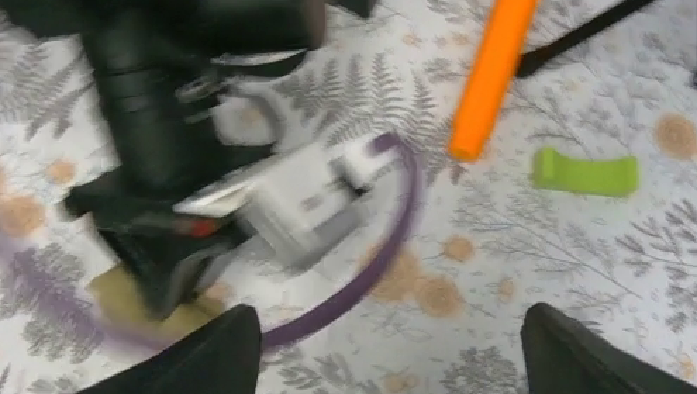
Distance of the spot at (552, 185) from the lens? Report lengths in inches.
17.8 in.
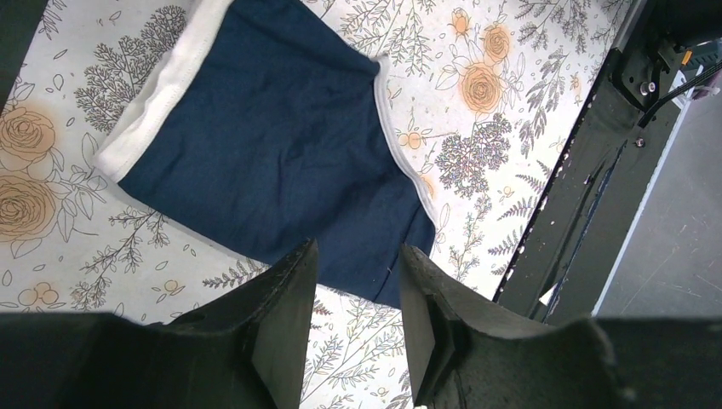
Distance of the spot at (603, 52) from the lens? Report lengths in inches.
13.9 in.
